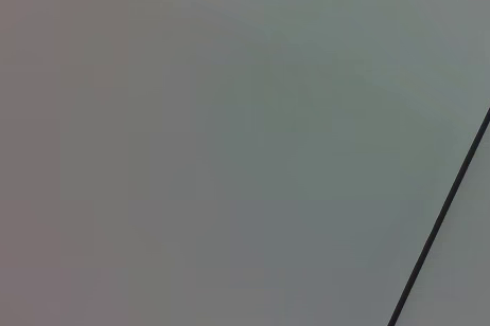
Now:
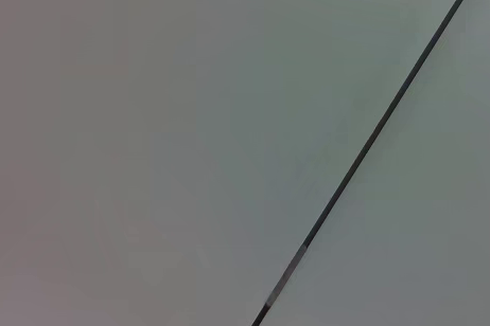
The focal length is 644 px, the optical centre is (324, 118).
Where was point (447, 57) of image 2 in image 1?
[489, 166]
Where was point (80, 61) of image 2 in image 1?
[112, 208]
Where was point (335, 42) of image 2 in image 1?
[372, 162]
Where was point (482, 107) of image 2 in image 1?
out of view
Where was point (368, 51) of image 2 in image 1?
[406, 167]
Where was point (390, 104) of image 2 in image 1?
[436, 220]
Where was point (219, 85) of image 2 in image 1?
[256, 218]
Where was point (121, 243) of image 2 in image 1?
out of view
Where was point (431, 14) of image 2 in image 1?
[466, 123]
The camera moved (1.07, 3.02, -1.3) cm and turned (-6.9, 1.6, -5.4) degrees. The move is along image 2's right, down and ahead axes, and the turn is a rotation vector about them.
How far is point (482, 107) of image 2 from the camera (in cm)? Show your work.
In image 1: out of view, so can't triangulate
Depth ≈ 42.7 cm
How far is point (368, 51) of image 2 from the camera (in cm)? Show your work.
In image 1: (406, 167)
Lens distortion: small
Corrected for the turn = (406, 167) rotated by (6.9, -1.6, 5.4) degrees = (386, 96)
Parallax in y = 96 - 51 = 45 px
Pixels from centre = 96 - 118 = -22 px
Depth = (focal length * move down - pixels from centre * move ahead) / parallax = (644 * 3.02 - (-22) * (-1.3)) / 45 = (1944.88 - 28.6) / 45 = 1916.28 / 45 = 42.6 cm
